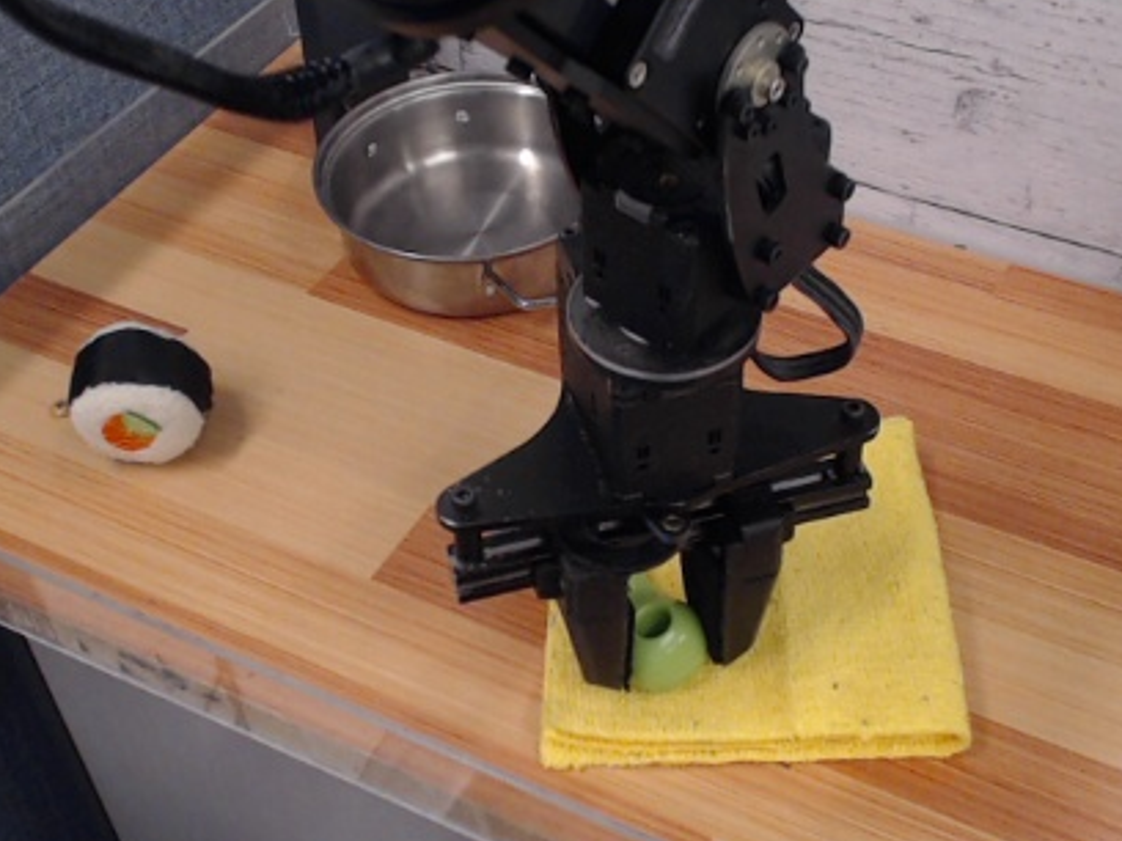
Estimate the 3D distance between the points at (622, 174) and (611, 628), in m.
0.119
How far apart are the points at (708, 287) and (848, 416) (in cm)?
7.7
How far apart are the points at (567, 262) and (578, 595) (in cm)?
7.5
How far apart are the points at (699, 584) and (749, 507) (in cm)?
4.8
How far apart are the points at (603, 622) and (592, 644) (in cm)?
0.8
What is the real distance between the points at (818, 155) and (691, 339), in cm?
4.3
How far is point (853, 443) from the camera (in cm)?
38.2
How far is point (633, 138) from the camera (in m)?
0.326
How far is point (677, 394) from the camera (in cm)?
34.5
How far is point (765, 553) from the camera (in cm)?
38.7
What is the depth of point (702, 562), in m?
0.418
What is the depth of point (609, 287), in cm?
33.2
